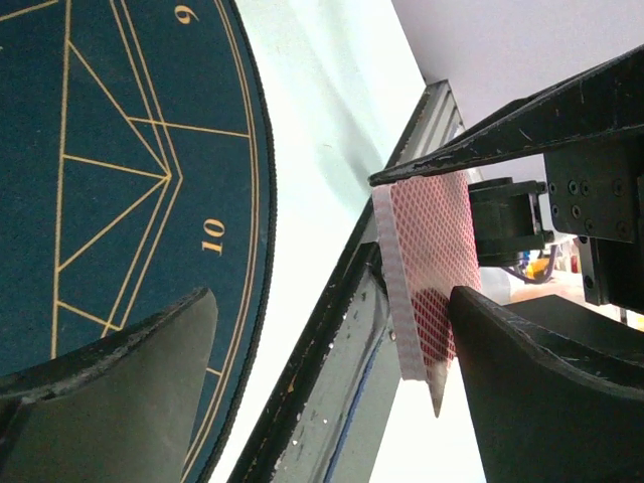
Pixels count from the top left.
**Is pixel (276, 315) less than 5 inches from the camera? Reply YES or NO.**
NO

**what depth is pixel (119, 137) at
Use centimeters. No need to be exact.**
24 centimeters

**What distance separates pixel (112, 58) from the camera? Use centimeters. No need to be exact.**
24 centimeters

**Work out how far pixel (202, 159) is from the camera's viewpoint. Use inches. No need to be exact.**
11 inches

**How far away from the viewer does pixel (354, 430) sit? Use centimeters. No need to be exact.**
38 centimeters

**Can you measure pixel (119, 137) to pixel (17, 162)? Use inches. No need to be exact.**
2 inches

